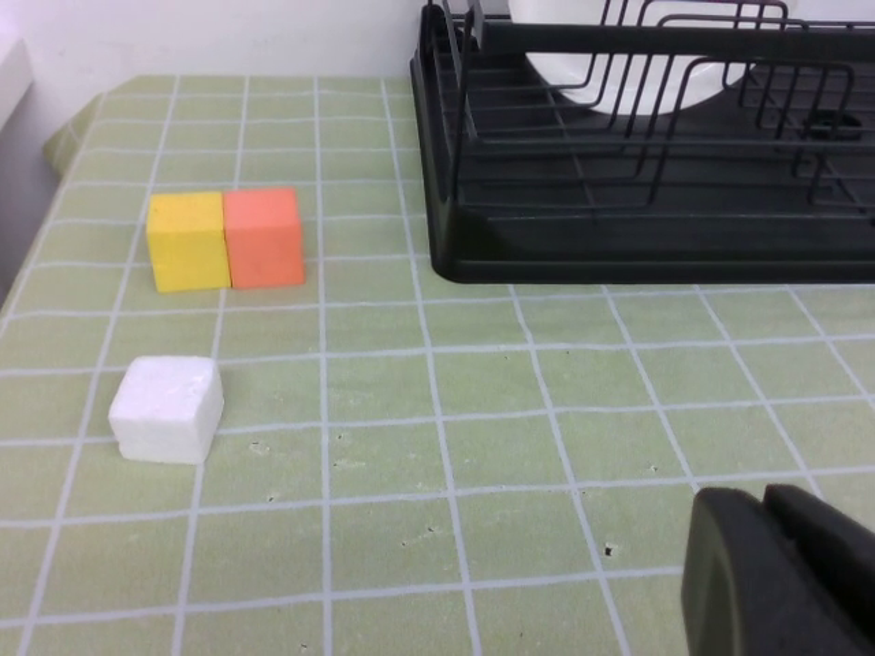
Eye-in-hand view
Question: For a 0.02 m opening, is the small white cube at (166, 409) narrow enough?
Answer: No.

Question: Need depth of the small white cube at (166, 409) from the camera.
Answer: About 12.6 in.

